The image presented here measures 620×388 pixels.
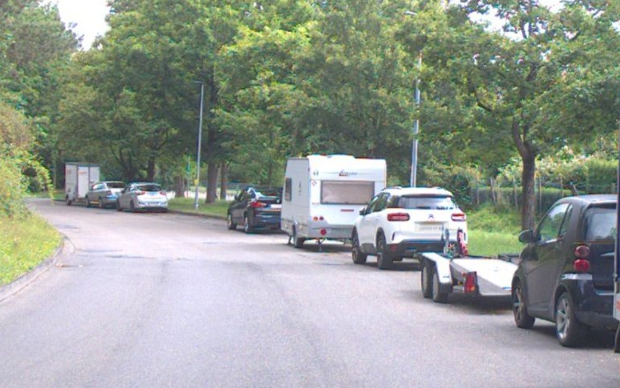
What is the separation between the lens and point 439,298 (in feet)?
62.4

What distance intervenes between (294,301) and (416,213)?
7958mm

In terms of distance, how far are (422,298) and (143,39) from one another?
156ft

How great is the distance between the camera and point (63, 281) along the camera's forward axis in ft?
75.5

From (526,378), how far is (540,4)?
890 inches

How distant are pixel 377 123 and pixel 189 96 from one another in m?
25.0

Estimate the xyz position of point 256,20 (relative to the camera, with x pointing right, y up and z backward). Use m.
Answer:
(-2.66, 8.22, -64.55)

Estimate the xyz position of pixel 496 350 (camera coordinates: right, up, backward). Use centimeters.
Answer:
(189, -152, -1299)

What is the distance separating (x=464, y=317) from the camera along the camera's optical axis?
16.7 metres

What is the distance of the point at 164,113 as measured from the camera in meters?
68.8

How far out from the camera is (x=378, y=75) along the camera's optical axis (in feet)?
145

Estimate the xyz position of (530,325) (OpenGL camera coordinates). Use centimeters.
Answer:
(265, -150, -1535)

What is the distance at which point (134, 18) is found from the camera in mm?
68304

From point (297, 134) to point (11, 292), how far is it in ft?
85.5

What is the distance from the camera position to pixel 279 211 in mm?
45387

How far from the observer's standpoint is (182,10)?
212 ft

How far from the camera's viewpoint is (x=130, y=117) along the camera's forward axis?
7480cm

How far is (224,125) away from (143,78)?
7456 millimetres
